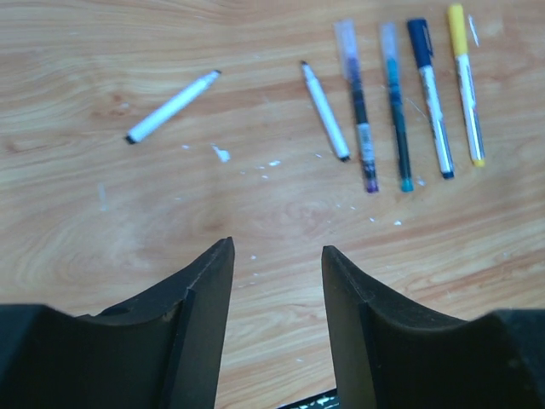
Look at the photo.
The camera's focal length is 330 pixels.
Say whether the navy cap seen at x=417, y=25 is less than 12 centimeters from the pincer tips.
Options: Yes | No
No
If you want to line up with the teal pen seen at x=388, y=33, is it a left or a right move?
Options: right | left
right
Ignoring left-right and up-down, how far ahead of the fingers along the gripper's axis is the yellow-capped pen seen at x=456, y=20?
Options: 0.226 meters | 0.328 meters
0.226 meters
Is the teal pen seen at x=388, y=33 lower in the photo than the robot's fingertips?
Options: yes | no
no
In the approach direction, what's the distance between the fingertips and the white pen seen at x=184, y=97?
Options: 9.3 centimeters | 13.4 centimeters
13.4 centimeters
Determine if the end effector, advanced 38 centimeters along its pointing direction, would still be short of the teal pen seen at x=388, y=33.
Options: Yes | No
No
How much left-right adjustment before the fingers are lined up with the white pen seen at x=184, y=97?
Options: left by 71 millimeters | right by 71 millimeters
left by 71 millimeters
